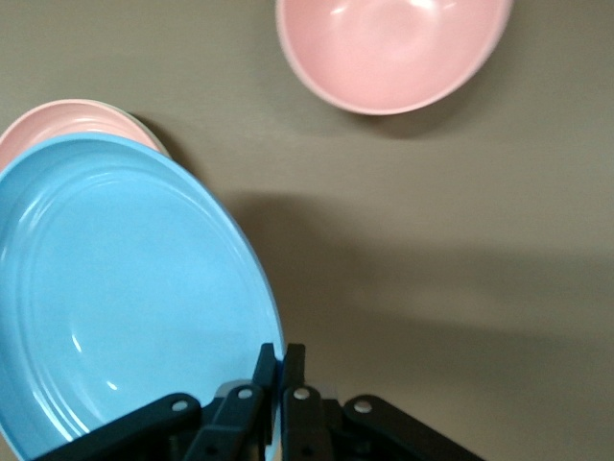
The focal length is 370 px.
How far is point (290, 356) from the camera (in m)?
0.14
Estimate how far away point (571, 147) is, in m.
0.26
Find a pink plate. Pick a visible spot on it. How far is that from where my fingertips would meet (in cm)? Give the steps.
Where the fingertips would meet: at (284, 367), depth: about 16.4 cm
Pink plate: at (374, 57), depth: about 26.4 cm
Forward = object depth - fingertip depth = 26.4 - 16.4 = 10.0 cm
Right of the fingertips: about 5.7 cm
Down from the fingertips: about -18.5 cm
Straight-line distance = sqrt(forward^2 + right^2 + down^2) = sqrt(10.0^2 + 5.7^2 + (-18.5)^2) = 21.8 cm
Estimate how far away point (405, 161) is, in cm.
27.9
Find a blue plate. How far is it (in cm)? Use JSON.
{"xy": [137, 300], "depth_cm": 18.5}
